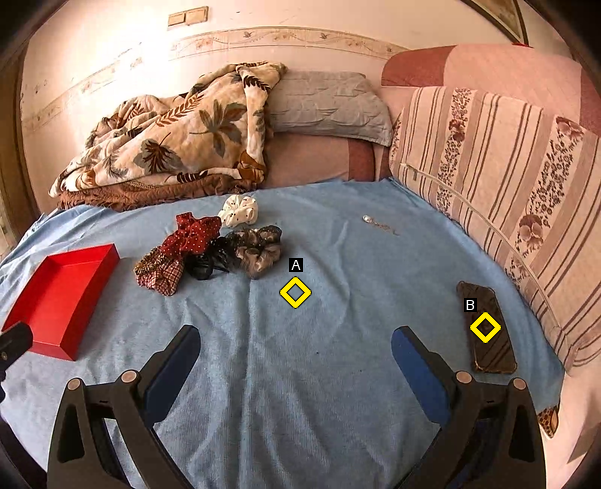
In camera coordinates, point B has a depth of 9.0 in.
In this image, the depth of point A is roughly 12.1 in.
